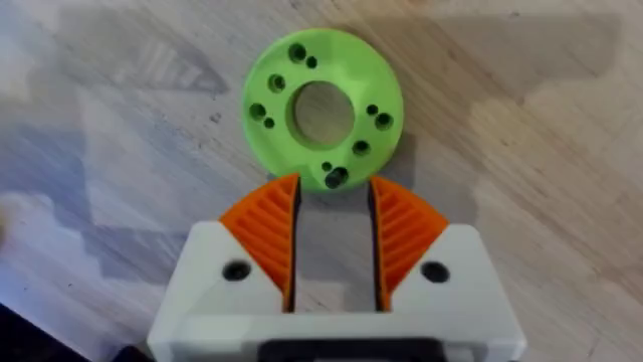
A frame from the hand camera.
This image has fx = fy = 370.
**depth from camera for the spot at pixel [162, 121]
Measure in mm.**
231 millimeters

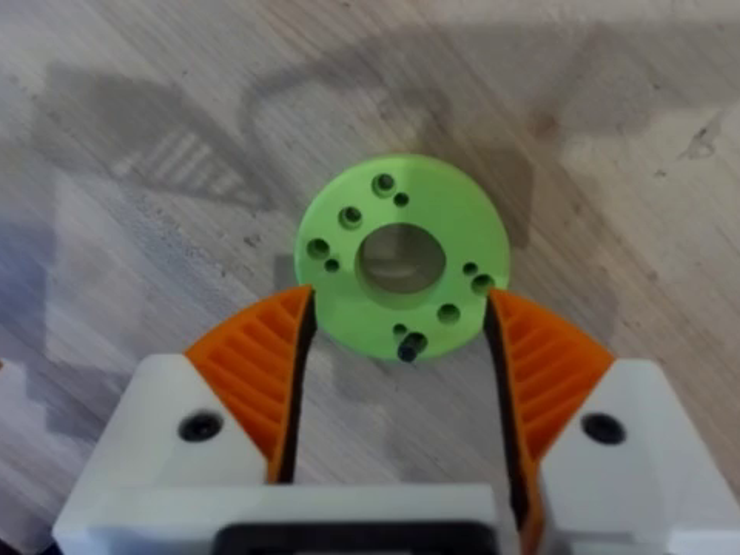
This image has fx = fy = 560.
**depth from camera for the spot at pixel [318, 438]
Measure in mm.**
288 millimeters

